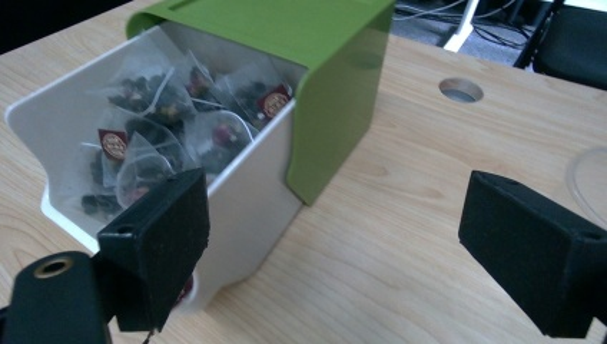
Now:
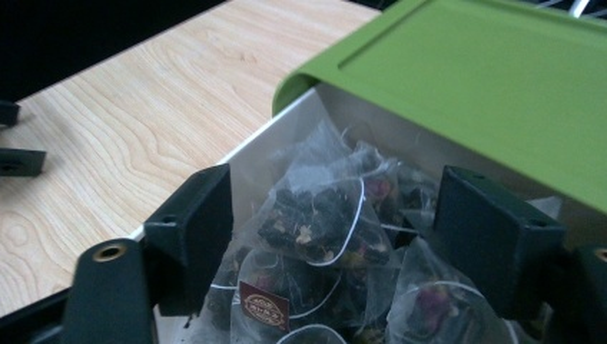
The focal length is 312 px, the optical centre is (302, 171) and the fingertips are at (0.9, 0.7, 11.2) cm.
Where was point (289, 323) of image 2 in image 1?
[132, 152]
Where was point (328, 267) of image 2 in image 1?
[157, 120]
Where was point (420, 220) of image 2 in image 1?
[224, 97]
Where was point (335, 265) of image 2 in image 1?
[161, 117]
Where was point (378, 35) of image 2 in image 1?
out of view
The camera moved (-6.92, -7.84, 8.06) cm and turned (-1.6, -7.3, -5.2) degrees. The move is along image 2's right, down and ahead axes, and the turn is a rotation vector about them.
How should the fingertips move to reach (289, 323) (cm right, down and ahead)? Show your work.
Same point in image 1: (132, 152)
Lens distortion: small
Without the rotation = (132, 152) rotated by (1.6, 7.3, 5.2) degrees = (183, 132)
Shift in y = 132 - 323 = -191 px
Pixels from centre = 132 - 171 = -39 px
Depth = (focal length * move down - pixels from centre * move ahead) / shift = (312 * (-7.84) - (-39) * 8.06) / (-191) = (-2446.08 - (-314.34)) / (-191) = -2131.74 / (-191) = 11.2 cm
Right of the camera = (x - centre x) * depth / focal length = (289 - 302) * 11.2 / 312 = -0.5 cm
Down from the camera = (y - centre y) * depth / focal length = (323 - 171) * 11.2 / 312 = 5.5 cm
From the fingertips = (right, down, depth) - fingertips = (-0.5, 5.5, 11.2) - (0.9, 0.7, 11.2) = (-1.4, 4.8, 0.0) cm
If I closed now, would that point be between the fingertips? no
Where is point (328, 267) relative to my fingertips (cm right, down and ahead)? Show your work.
Same point in image 1: (157, 120)
Lens distortion: small
Without the rotation = (157, 120) rotated by (1.6, 7.3, 5.2) degrees = (207, 103)
Shift in y = 103 - 267 = -164 px
Pixels from centre = 103 - 171 = -68 px
Depth = (focal length * move down - pixels from centre * move ahead) / shift = (312 * (-7.84) - (-68) * 8.06) / (-164) = (-2446.08 - (-548.08)) / (-164) = -1898 / (-164) = 11.6 cm
Right of the camera = (x - centre x) * depth / focal length = (328 - 302) * 11.6 / 312 = 1.0 cm
Down from the camera = (y - centre y) * depth / focal length = (267 - 171) * 11.6 / 312 = 3.6 cm
From the fingertips = (right, down, depth) - fingertips = (1.0, 3.6, 11.6) - (0.9, 0.7, 11.2) = (0.1, 2.9, 0.4) cm
If I closed now, would that point be between the fingertips? no
